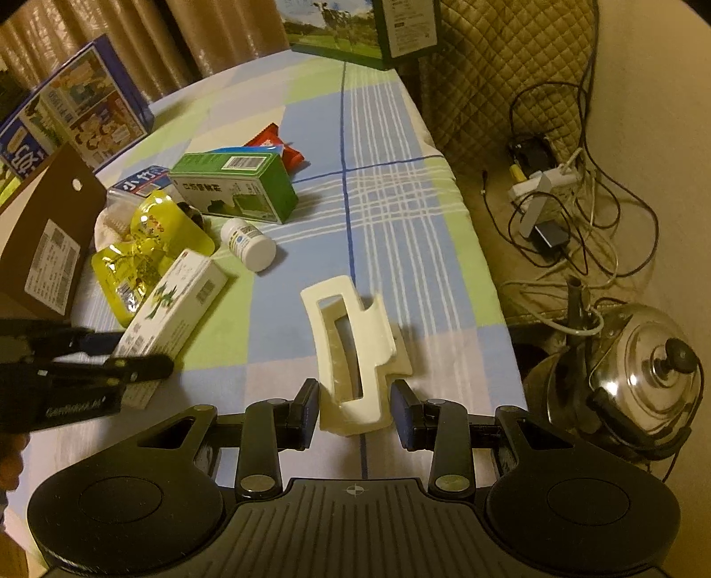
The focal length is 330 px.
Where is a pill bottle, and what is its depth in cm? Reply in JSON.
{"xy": [253, 247], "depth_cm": 23.1}
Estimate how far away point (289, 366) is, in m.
0.207
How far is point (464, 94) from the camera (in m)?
0.547
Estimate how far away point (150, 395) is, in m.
0.211
